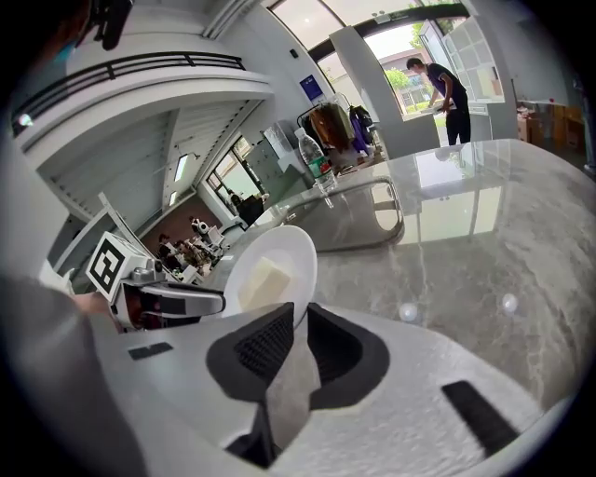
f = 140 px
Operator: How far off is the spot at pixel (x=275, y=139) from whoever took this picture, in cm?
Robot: Approximately 269.6 centimeters
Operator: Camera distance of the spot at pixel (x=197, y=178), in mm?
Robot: Approximately 4534 millimeters
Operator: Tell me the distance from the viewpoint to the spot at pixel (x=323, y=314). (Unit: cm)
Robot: Approximately 7.9 centimeters
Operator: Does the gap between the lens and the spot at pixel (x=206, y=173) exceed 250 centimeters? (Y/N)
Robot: Y
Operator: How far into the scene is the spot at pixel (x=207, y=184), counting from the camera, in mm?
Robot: Approximately 4568 millimeters
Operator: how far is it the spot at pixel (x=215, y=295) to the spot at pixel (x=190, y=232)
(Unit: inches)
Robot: Approximately 220.5 inches
